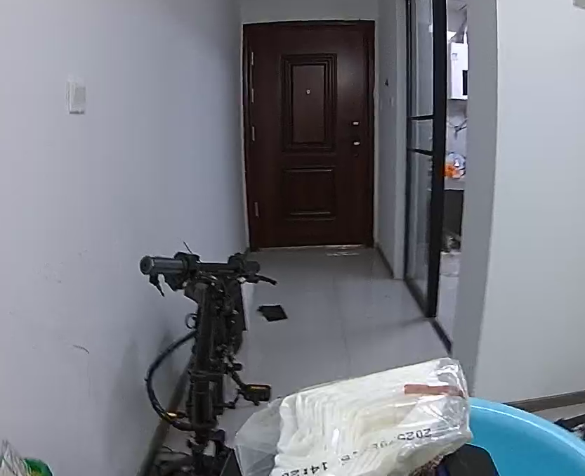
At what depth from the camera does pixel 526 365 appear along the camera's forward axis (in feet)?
4.802

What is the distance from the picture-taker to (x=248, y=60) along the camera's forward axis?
3722 millimetres

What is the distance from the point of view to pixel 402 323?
2.474m

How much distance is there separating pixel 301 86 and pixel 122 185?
2.707 metres

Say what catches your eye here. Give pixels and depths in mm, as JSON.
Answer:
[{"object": "bicycle", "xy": [212, 358], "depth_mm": 1000}, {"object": "blue basin", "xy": [542, 457], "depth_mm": 250}]

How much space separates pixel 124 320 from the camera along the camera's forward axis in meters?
1.365

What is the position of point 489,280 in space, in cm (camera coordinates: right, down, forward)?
(68.3, 13.8, 138.7)

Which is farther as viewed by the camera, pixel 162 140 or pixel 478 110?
pixel 162 140

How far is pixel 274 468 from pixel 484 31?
5.157 ft

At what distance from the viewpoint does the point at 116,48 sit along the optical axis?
4.209 ft

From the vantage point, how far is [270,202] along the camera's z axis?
402.1 cm

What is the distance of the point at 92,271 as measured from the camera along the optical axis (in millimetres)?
1170

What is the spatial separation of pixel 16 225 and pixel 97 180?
0.428 metres

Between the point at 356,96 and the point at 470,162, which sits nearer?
the point at 470,162

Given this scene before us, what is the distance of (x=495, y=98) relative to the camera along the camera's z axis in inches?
49.41

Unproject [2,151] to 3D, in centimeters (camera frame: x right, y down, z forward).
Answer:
(-62.3, -20.4, 75.8)

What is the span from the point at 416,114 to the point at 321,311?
56.11 inches

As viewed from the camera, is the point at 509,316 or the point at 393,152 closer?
the point at 509,316
